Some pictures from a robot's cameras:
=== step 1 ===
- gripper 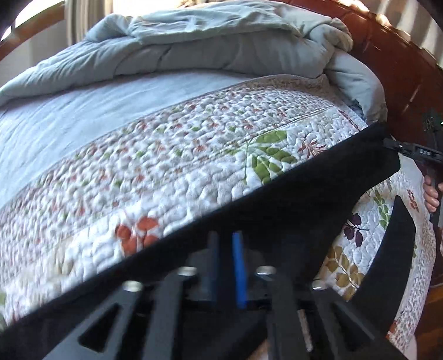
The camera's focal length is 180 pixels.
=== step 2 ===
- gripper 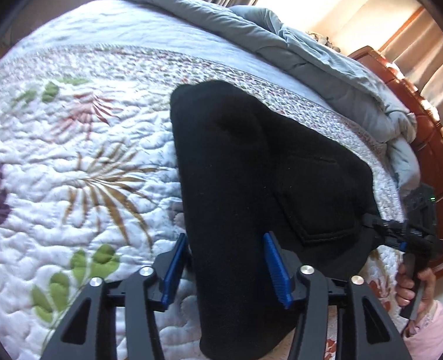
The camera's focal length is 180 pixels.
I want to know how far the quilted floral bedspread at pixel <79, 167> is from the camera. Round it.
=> Around 0.12 metres
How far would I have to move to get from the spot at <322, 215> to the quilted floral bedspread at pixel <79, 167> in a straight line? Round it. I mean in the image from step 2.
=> Around 0.22 metres
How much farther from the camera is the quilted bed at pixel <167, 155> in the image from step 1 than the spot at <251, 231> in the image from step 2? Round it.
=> 0.16 metres
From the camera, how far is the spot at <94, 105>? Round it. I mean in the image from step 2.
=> Around 0.16 metres
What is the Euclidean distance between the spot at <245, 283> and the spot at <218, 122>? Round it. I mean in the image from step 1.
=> Around 0.29 metres
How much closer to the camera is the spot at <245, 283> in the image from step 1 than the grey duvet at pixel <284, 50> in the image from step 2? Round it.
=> 0.46 metres
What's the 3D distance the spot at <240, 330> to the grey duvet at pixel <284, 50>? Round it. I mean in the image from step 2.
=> Around 0.78 metres
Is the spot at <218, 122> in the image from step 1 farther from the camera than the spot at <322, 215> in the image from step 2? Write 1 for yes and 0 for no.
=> 1
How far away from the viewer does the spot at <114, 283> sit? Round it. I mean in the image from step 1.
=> Around 0.14 metres
